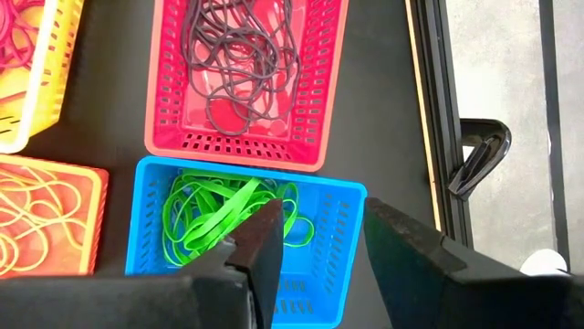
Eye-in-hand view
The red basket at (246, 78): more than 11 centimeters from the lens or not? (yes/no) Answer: Yes.
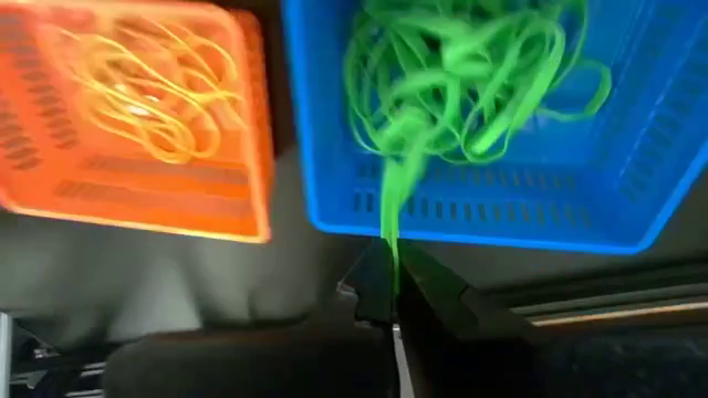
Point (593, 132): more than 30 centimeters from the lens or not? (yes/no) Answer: No.
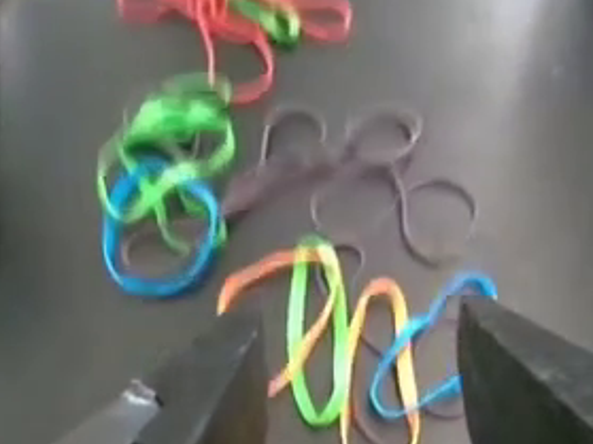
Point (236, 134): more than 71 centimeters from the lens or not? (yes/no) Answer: No.
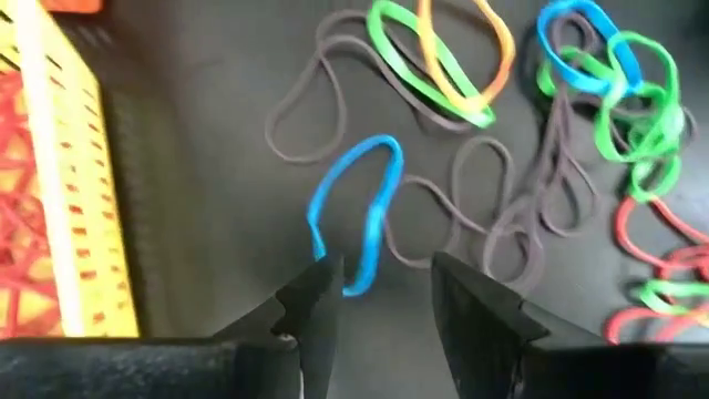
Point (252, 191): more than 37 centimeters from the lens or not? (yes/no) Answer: No.
